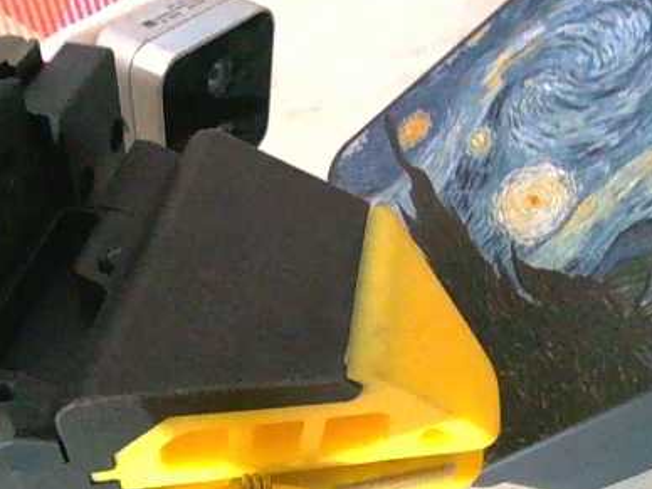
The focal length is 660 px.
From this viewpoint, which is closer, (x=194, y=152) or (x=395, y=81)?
(x=194, y=152)

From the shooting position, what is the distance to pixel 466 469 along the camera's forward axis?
0.384ft

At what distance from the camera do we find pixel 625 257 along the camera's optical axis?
166 mm

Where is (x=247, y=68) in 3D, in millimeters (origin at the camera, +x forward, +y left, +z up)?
(174, 21, 46)

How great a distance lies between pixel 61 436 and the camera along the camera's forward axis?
0.080 metres

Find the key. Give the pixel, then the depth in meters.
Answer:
[399, 481], 0.111 meters

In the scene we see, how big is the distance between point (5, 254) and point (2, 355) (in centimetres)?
1.5

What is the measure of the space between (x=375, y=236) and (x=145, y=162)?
44mm

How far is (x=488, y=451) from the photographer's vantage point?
173mm

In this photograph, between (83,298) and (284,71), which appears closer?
(83,298)

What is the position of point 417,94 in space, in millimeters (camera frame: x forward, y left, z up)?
(232, -31, 51)

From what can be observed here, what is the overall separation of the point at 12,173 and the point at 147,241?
0.022m

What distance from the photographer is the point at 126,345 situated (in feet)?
0.271

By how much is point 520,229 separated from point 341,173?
7.8cm

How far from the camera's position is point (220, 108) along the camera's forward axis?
0.170 m

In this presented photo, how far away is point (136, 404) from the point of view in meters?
0.079

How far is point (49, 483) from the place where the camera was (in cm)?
8.6

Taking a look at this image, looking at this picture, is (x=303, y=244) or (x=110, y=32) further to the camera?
(x=110, y=32)
